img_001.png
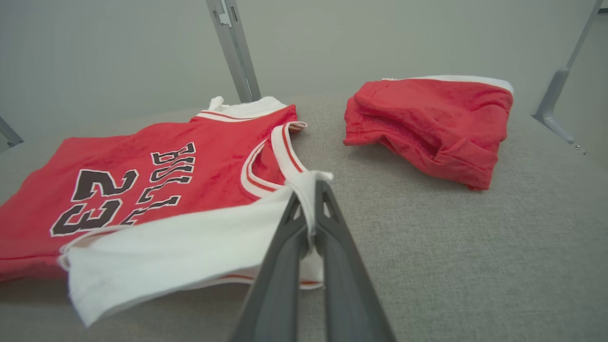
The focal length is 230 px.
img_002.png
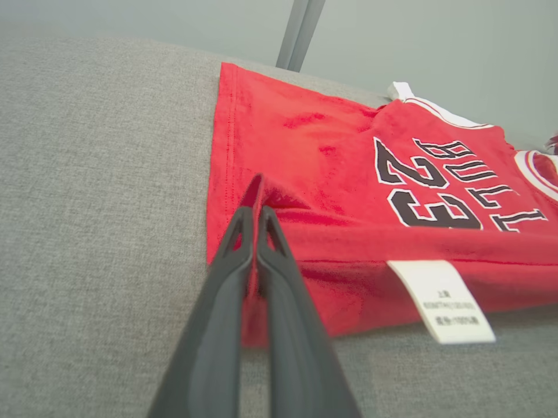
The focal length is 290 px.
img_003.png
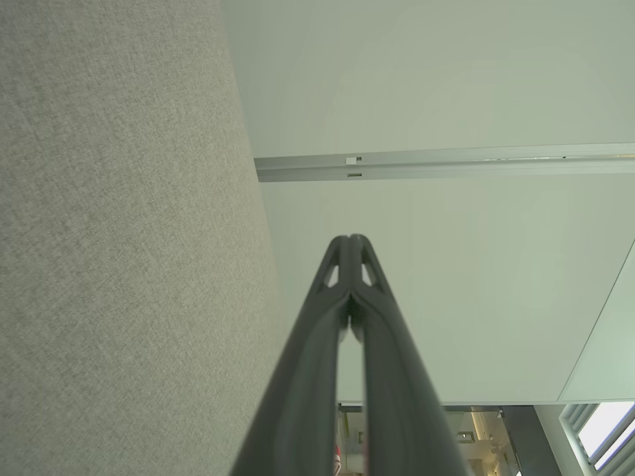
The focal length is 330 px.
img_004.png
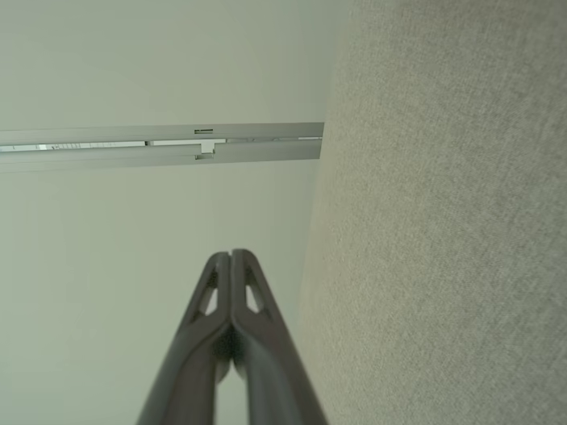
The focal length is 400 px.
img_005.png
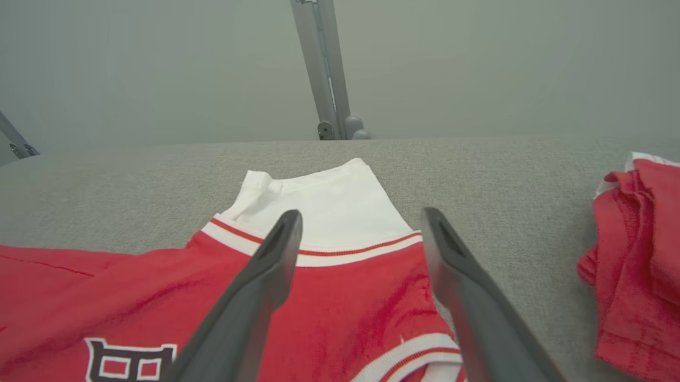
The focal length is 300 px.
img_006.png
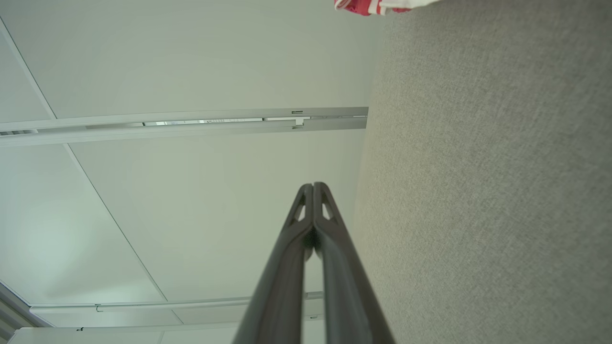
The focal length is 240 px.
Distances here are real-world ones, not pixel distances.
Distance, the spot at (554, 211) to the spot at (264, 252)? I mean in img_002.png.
~349 mm
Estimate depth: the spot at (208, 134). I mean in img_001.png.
About 324 mm.
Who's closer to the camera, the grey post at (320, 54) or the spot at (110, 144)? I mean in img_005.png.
The grey post at (320, 54), it seems.
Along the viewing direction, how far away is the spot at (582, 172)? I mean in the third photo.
Around 683 mm.
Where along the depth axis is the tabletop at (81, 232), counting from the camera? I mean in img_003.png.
Around 171 mm.
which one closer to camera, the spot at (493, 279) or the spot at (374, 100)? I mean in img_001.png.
Closer: the spot at (493, 279)
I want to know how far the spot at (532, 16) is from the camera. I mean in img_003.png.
Approximately 539 mm.
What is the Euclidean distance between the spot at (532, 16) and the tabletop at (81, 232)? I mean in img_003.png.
It comes to 758 mm.
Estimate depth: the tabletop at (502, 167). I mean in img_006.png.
Around 143 mm.
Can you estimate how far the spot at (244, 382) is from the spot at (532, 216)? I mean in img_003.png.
Around 767 mm.
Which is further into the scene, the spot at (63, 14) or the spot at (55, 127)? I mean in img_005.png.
That's the spot at (55, 127).
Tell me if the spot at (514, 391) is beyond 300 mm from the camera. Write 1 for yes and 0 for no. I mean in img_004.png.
0
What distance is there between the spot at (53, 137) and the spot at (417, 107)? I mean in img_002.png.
About 386 mm.
